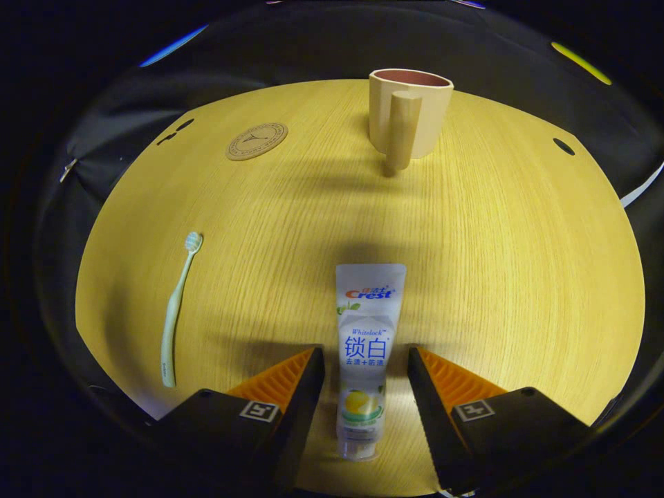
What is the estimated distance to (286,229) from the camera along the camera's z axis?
194 mm

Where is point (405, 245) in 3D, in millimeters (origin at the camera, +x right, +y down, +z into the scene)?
(58, -3, 170)

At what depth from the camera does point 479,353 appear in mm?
124

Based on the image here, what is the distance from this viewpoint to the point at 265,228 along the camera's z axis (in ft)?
0.65

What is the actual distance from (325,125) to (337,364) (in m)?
0.31

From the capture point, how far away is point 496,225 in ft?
0.54

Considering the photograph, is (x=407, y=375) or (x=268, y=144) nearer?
(x=407, y=375)

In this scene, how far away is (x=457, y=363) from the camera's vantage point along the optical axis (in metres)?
0.12

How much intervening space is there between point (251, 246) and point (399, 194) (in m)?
0.14

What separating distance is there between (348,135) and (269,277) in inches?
8.09

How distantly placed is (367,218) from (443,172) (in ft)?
0.34

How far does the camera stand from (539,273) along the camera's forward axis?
0.449 ft

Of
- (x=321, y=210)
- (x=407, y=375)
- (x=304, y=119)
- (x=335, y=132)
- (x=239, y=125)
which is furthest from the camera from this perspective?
(x=239, y=125)

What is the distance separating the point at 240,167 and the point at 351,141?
0.454 ft

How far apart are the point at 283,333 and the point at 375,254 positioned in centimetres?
10.0

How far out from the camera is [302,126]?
266mm

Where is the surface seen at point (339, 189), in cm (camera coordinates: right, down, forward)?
(0.6, -6.4, 20.4)

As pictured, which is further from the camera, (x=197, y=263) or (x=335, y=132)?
(x=335, y=132)

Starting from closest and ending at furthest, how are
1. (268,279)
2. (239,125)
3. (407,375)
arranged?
(407,375) < (268,279) < (239,125)

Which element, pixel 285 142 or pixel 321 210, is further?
pixel 285 142

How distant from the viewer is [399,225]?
0.18 metres

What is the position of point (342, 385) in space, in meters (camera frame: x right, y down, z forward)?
(0.003, 0.098, 0.118)

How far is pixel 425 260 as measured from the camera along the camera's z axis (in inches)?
6.41
